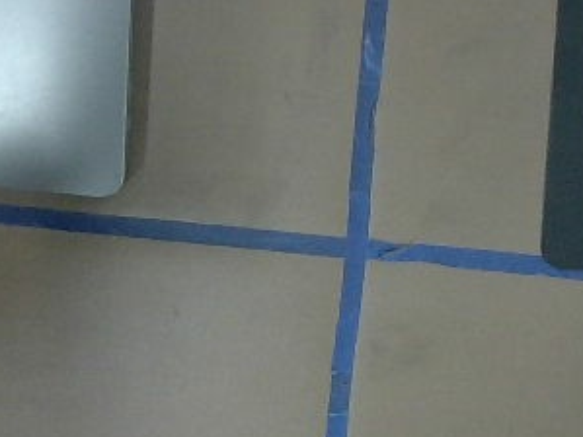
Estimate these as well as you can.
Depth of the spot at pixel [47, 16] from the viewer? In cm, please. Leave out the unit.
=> 39.8
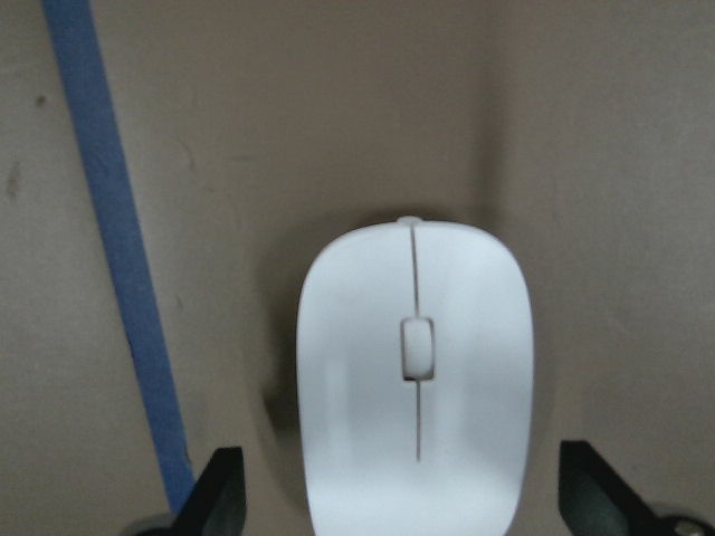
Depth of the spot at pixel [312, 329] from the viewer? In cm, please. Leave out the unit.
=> 12.3
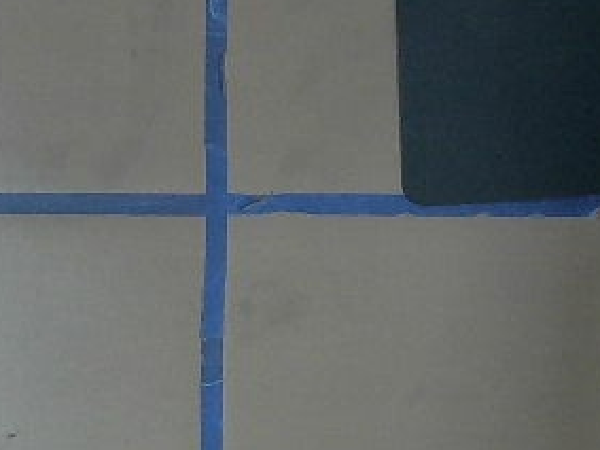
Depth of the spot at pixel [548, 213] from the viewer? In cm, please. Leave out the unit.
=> 46.6
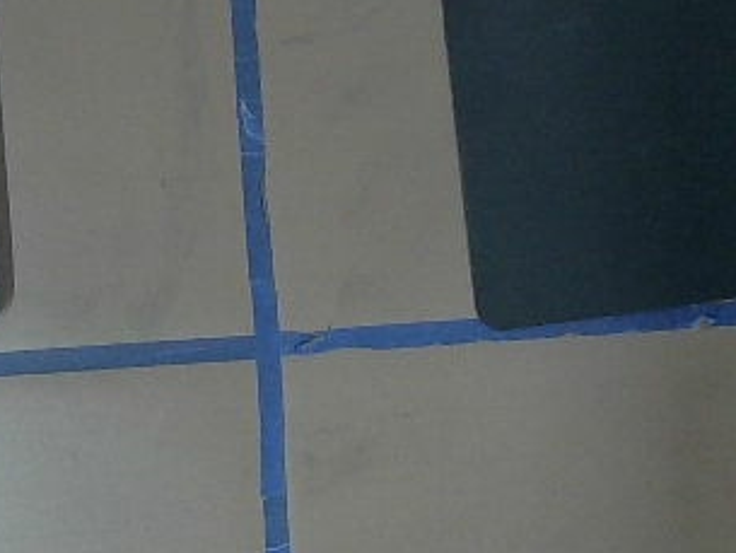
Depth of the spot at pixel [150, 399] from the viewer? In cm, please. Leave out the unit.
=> 44.4
